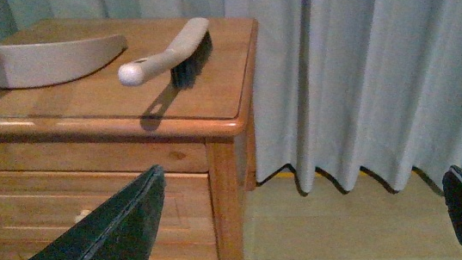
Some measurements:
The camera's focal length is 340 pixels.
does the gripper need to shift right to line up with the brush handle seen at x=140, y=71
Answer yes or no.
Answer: No
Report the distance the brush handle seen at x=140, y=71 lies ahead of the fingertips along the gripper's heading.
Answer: 0.220 m
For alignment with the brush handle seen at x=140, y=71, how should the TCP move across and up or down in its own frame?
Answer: 0.135 m to the left, 0.068 m down
